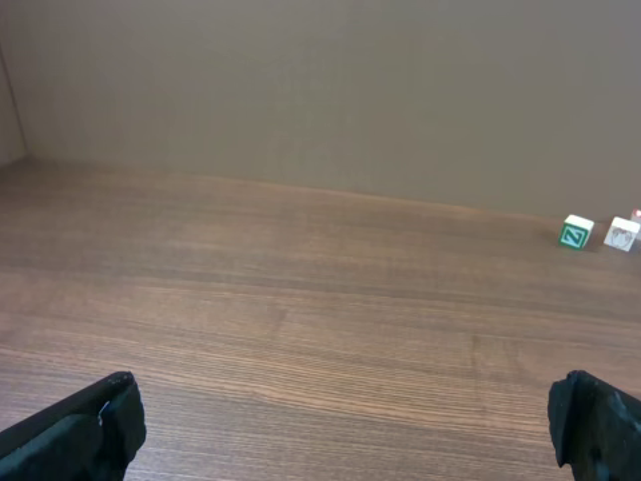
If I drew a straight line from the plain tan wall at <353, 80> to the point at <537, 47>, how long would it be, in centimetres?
22.7 cm
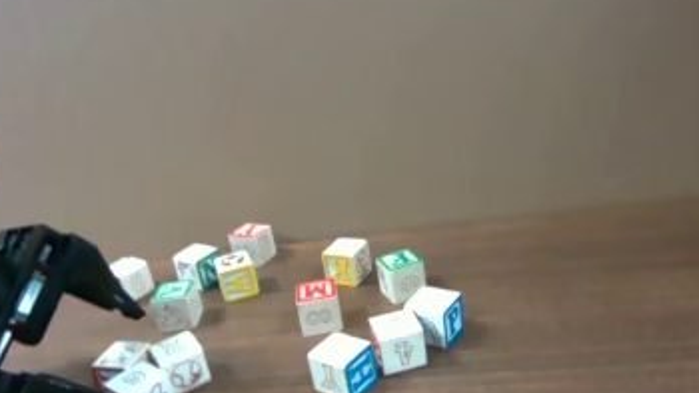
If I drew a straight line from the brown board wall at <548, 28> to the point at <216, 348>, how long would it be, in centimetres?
38.1 cm
